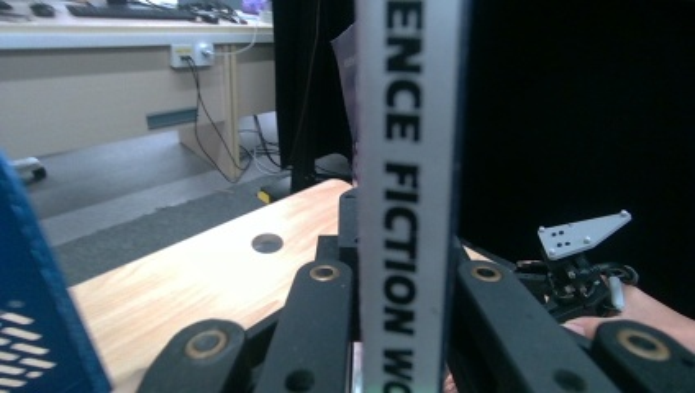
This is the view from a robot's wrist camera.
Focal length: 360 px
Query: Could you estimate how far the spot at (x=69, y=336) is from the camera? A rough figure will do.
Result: around 0.2 meters
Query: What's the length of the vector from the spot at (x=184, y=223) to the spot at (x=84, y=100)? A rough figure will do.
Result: around 0.6 meters
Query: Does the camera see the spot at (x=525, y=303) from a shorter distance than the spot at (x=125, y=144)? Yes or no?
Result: yes
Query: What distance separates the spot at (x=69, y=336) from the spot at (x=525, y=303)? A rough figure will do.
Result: around 0.2 meters
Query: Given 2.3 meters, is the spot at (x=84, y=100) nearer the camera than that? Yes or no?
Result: yes
